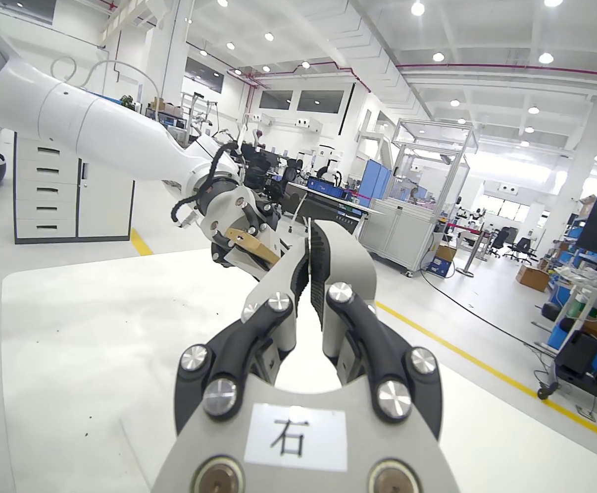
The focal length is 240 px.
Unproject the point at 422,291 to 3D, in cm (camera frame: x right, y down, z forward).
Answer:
(156.5, 56.9, 294.1)

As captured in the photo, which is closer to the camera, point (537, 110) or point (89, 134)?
point (89, 134)

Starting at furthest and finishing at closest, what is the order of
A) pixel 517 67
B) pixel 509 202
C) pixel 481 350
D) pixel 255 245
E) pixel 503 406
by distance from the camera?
1. pixel 509 202
2. pixel 517 67
3. pixel 481 350
4. pixel 503 406
5. pixel 255 245

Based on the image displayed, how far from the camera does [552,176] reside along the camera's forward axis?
499.2cm

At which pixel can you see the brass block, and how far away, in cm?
[251,245], 21.2 cm

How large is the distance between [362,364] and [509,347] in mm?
2986

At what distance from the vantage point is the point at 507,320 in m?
2.68

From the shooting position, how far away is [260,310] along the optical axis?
3.39 inches

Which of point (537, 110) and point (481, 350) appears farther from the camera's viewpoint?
point (537, 110)

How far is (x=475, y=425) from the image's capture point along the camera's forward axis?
1.181 feet

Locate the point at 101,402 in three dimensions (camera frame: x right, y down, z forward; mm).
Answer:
(-241, 192, 269)

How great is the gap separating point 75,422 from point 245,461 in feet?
1.13

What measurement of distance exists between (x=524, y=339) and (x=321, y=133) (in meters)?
6.37

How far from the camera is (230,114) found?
696.3 centimetres

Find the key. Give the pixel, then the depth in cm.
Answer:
[306, 247], 12.2 cm

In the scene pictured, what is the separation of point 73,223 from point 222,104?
6162 millimetres

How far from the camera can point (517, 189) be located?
542.3cm

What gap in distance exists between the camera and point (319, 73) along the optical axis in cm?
623.5

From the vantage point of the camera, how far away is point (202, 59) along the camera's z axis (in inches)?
240.70
